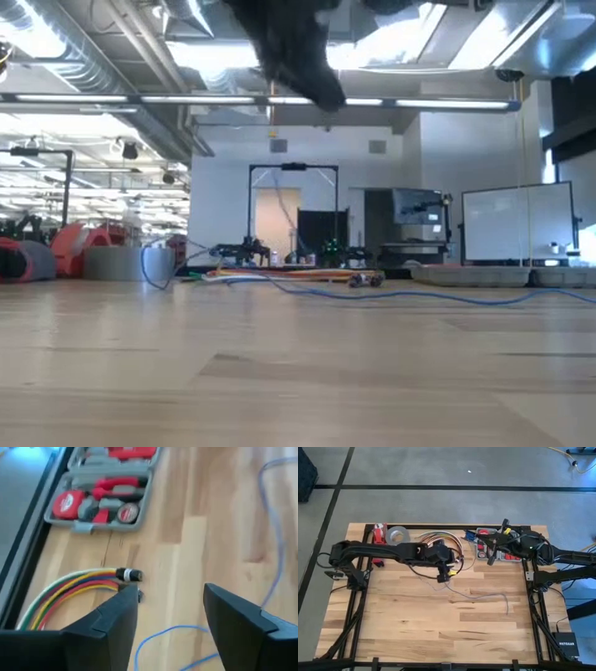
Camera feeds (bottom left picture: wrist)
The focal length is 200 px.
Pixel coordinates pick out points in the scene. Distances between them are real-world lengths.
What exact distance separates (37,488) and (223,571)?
76.44 inches

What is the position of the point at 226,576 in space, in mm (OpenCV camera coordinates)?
(112, 25, 289)

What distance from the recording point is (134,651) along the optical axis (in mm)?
283

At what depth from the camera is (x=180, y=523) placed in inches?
13.35

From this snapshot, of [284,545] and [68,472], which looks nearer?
[284,545]

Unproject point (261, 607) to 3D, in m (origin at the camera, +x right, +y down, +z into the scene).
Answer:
(0.149, 0.064, 0.262)

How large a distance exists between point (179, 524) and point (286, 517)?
0.16 meters

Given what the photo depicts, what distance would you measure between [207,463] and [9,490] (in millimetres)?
2105

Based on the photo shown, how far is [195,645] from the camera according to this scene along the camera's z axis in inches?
10.48

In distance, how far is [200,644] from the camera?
265 mm

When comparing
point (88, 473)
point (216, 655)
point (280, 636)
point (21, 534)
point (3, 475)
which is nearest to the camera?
point (280, 636)

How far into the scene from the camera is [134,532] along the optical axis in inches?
13.99

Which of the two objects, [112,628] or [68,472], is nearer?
[112,628]

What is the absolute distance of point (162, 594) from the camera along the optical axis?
11.96 inches

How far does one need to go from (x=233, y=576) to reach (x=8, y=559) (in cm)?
172.4

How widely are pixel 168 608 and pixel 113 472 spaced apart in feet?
0.91

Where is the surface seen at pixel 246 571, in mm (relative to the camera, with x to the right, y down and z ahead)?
(139, 18, 284)

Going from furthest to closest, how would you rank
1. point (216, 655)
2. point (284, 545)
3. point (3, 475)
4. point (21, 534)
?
1. point (3, 475)
2. point (21, 534)
3. point (284, 545)
4. point (216, 655)

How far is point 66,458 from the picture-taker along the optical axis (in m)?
0.45

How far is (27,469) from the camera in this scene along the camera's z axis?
192.3 cm

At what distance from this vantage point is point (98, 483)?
1.284 feet

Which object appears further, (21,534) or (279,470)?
(21,534)

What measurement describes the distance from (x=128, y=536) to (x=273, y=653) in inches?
12.48
